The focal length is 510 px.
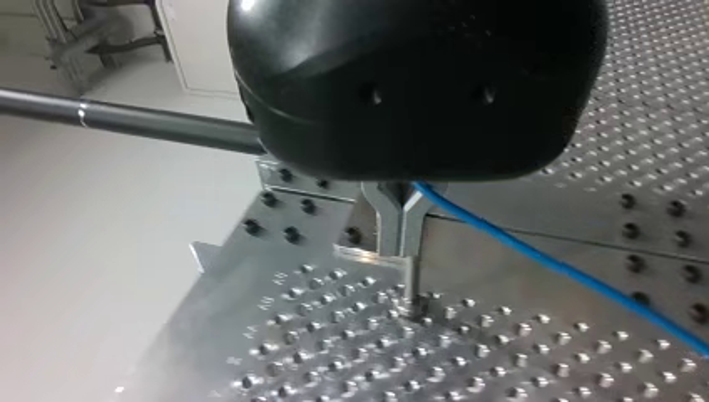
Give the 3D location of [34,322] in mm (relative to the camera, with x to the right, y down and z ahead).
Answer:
(-753, 255, 1183)

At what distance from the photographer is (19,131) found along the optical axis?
5.911 feet

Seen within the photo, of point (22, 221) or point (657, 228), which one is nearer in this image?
point (657, 228)

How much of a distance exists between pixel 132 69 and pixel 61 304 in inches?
48.33

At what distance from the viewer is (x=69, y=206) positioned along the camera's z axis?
1478 millimetres

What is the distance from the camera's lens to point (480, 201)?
14.17 inches

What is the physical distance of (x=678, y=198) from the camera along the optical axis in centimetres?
35.3

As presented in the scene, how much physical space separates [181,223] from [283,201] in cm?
112.1

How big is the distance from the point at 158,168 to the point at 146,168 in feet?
0.124

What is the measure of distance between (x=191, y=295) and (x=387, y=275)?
11.9cm

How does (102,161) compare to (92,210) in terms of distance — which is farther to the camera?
(102,161)

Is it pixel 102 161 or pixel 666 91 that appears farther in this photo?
pixel 102 161

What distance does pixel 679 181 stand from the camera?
1.210 ft

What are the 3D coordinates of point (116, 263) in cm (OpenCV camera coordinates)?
(-61.9, 13.1, 130.4)

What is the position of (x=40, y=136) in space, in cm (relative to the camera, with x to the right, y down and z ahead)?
(-110.1, -26.2, 176.9)

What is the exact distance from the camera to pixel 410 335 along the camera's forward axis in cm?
27.8

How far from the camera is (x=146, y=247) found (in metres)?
1.342

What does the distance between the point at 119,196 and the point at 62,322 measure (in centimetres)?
43.9

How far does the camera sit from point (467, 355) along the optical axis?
0.876 ft

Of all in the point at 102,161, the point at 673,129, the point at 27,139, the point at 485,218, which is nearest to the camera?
the point at 485,218

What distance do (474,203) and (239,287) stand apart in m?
0.169

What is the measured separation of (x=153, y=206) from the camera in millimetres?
1459

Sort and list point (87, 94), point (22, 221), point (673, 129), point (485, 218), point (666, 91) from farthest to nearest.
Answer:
1. point (87, 94)
2. point (22, 221)
3. point (666, 91)
4. point (673, 129)
5. point (485, 218)
